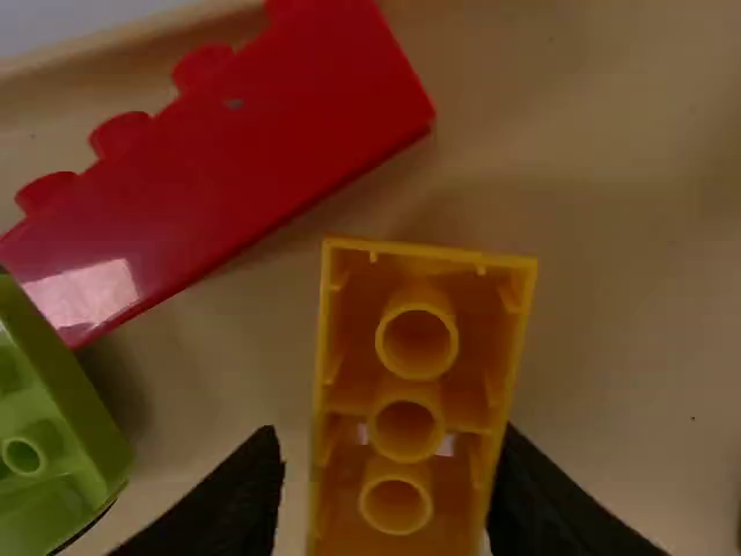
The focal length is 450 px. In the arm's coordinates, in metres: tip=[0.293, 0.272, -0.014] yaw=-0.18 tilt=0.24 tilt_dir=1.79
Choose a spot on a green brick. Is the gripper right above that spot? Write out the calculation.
Green brick: pixel (58, 429)
Going straight down, the gripper lands at: (382, 446)
Gap right in the picture ≈ -0.063 m
Gap up in the picture ≈ 0.007 m
Picture right, in the arm's axes = (cos(yaw), sin(yaw)) = (cos(-0.18), sin(-0.18)) = (0.984, -0.179)
Picture up, in the arm's axes = (-sin(yaw), cos(yaw)) = (0.179, 0.984)
Move = gap right * picture right + gap up * picture up = -0.063 * (0.984, -0.179) + 0.007 * (0.179, 0.984) = (-0.061, 0.018) m
Goal = tip + move = (0.293, 0.272) + (-0.061, 0.018) = (0.232, 0.290) m
Distance to move = sqrt((-0.061)^2 + 0.018^2) = 0.064 m
Lined up (within 0.02 m)? 0.064 >= 0.02, so no
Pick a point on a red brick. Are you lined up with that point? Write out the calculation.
Red brick: pixel (268, 139)
Going straight down, the gripper lands at: (382, 446)
Gap right in the picture ≈ -0.014 m
Gap up in the picture ≈ 0.060 m
Picture right, in the arm's axes = (cos(yaw), sin(yaw)) = (cos(-0.18), sin(-0.18)) = (0.984, -0.179)
Picture up, in the arm's axes = (-sin(yaw), cos(yaw)) = (0.179, 0.984)
Move = gap right * picture right + gap up * picture up = -0.014 * (0.984, -0.179) + 0.060 * (0.179, 0.984) = (-0.003, 0.062) m
Goal = tip + move = (0.293, 0.272) + (-0.003, 0.062) = (0.290, 0.334) m
Distance to move = sqrt((-0.003)^2 + 0.062^2) = 0.062 m
Lined up (within 0.02 m)? 0.062 >= 0.02, so no
